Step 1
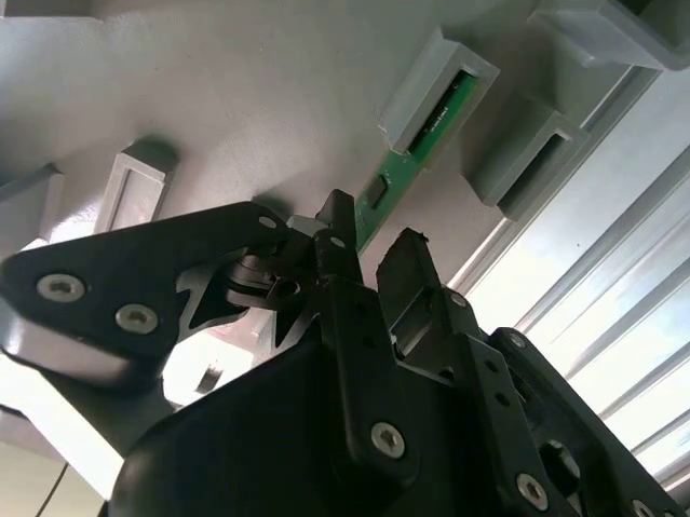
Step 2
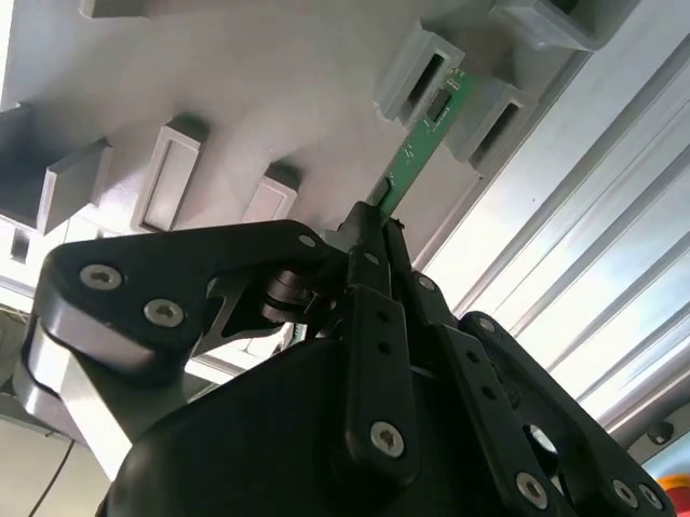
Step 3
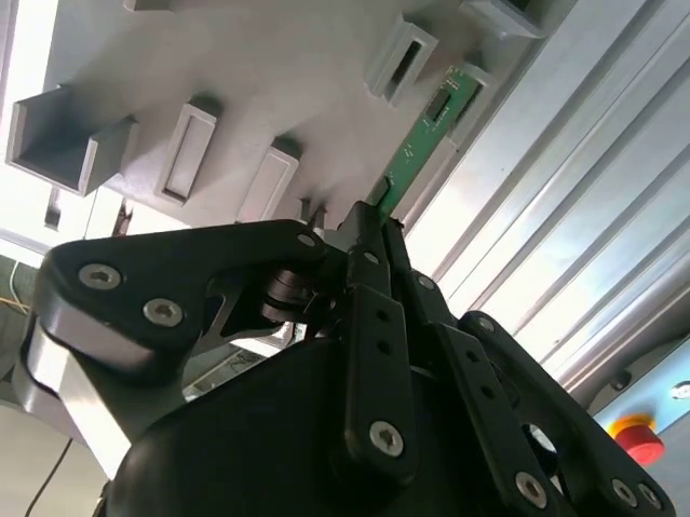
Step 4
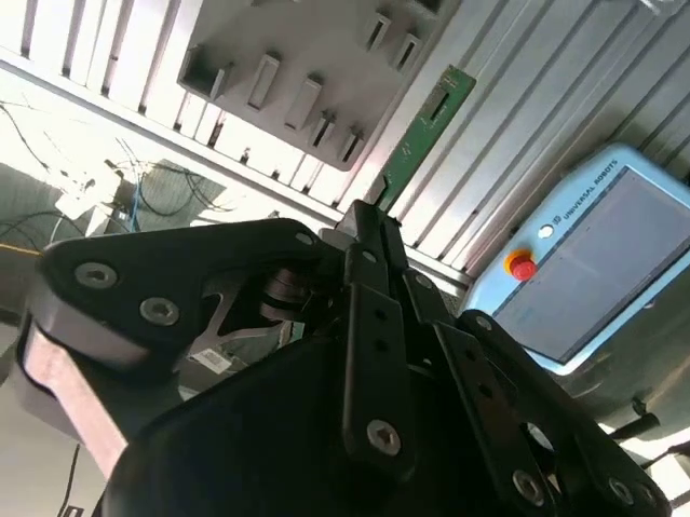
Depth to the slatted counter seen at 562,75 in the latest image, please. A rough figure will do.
about 45cm
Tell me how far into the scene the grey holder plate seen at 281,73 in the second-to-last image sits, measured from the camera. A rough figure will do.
about 22cm
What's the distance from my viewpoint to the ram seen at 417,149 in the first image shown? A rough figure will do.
about 13cm
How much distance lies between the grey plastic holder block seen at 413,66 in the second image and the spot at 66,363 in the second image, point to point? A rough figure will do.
about 15cm
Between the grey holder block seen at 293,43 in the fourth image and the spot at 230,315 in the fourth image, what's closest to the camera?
the spot at 230,315 in the fourth image
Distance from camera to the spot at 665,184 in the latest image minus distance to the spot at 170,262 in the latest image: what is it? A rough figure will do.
about 40cm
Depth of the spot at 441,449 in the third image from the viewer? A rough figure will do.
about 8cm
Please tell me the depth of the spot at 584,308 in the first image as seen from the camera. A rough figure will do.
about 20cm
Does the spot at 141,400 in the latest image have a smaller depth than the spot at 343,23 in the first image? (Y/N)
Y
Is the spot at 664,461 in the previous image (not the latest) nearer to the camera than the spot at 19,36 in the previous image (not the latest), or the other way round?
the spot at 19,36 in the previous image (not the latest)
